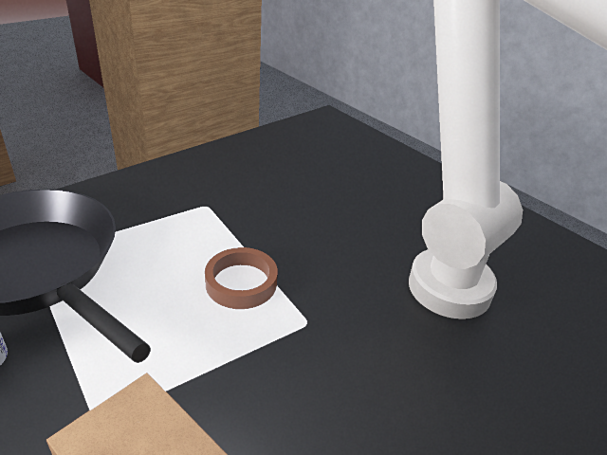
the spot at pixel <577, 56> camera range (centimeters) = 234.8
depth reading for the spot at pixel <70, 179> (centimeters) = 256.8
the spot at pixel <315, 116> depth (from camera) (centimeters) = 115.7
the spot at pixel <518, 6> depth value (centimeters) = 246.1
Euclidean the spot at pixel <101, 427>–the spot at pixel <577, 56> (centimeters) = 254.3
